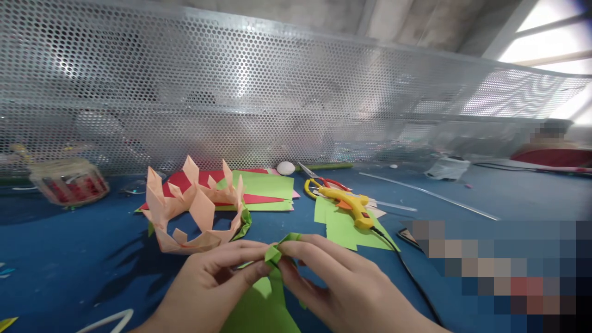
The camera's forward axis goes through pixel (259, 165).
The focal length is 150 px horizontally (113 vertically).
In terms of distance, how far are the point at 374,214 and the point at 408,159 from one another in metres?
0.676

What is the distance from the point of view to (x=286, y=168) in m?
0.479

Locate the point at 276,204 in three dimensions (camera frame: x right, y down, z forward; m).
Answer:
(0.036, 0.111, 0.319)

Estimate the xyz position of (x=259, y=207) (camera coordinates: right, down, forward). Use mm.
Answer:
(-2, 116, 309)

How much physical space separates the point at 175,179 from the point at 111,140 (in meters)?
0.316

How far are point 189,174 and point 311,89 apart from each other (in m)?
0.526

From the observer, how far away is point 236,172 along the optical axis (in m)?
0.498

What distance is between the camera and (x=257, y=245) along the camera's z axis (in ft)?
0.532

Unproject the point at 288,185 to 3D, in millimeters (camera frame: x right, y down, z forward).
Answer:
(80, 74, 415)

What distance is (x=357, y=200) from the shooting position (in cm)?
31.1

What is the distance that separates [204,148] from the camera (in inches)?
21.96

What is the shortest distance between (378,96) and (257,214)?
2.152 ft

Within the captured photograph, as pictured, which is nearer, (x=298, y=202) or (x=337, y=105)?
(x=298, y=202)

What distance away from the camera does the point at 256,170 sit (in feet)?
1.696

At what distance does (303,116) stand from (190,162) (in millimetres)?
461

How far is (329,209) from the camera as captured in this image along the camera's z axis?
12.44 inches

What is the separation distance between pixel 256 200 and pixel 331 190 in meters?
0.176

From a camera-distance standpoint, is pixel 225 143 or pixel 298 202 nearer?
pixel 298 202

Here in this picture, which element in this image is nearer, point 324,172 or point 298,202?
point 298,202

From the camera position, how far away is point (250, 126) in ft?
1.760

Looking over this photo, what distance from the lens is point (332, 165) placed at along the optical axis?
56.1cm
